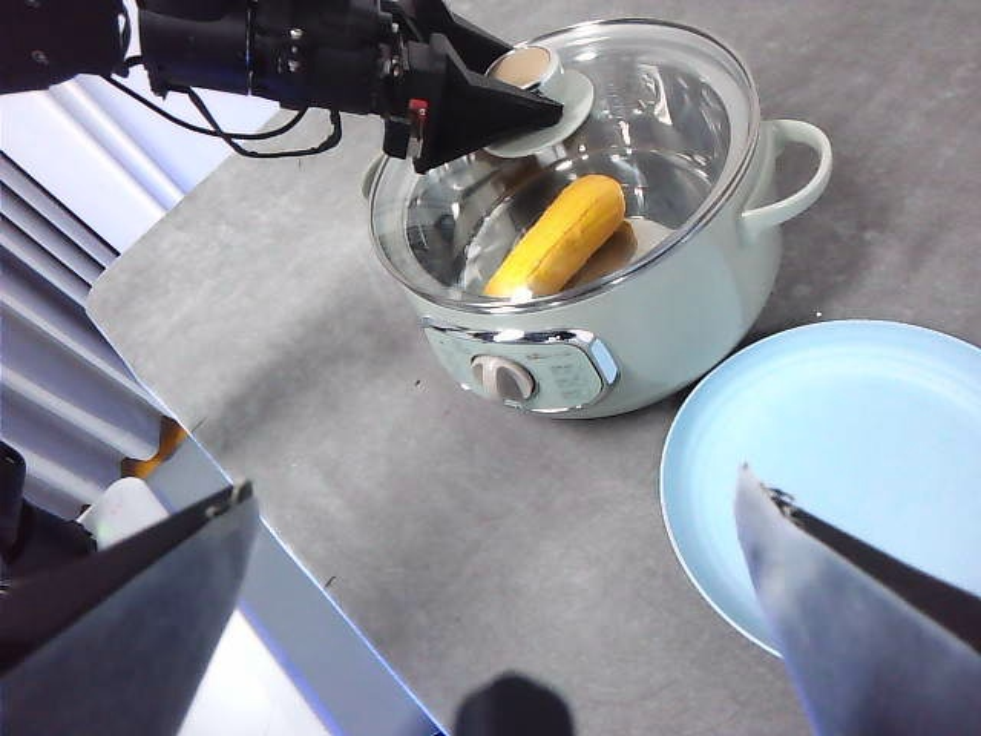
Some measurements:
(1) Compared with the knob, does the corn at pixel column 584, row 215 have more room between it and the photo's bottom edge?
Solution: Yes
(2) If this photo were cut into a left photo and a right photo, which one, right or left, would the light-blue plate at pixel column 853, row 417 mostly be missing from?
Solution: Left
